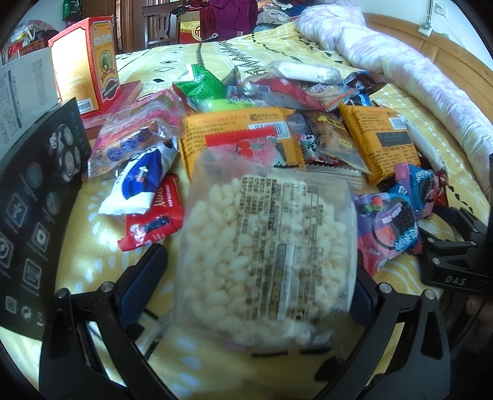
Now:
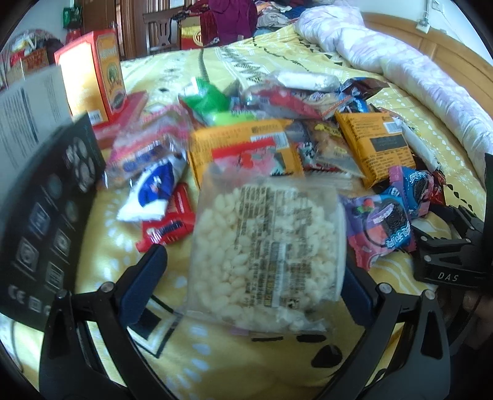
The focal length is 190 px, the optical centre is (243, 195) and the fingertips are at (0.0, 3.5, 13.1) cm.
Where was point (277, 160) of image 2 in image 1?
[278, 151]
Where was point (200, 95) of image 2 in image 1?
[195, 81]
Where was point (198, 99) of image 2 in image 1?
[193, 85]
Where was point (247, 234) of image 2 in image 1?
[249, 232]
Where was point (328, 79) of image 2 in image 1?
[331, 71]
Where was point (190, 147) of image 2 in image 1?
[181, 134]
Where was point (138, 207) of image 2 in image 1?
[121, 199]
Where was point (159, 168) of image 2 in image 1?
[146, 157]
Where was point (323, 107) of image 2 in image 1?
[326, 98]
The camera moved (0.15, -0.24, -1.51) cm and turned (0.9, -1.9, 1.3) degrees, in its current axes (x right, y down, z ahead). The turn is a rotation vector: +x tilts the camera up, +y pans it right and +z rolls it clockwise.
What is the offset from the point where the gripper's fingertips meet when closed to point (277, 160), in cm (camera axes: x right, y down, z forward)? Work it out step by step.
Match in image 1: (278, 151)
Lens distortion: small
Corrected for the turn = (278, 151) rotated by (-0.9, 1.9, -1.3) degrees = (283, 153)
Shift in y = 153 - 160 = -7 px, too small to triangulate
Depth by eye ~ 14.5 cm
Right of the camera = (x - centre x) * depth / focal length = (277 - 243) * 14.5 / 190 = 2.6 cm
Down from the camera = (y - centre y) * depth / focal length = (160 - 195) * 14.5 / 190 = -2.7 cm
From the fingertips = (right, down, depth) - fingertips = (2.6, -2.7, 14.5) - (0.0, 3.5, 13.1) = (2.6, -6.2, 1.4) cm
Between the fingers? no
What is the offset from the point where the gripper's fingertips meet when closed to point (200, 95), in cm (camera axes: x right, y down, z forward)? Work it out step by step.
Match in image 1: (195, 81)
Lens distortion: too large to triangulate
Depth by eye ~ 16.9 cm
Right of the camera ~ -4.3 cm
Down from the camera ~ -10.1 cm
From the fingertips = (right, down, depth) - fingertips = (-4.3, -10.1, 16.9) - (0.0, 3.5, 13.1) = (-4.3, -13.6, 3.8) cm
Between the fingers? no
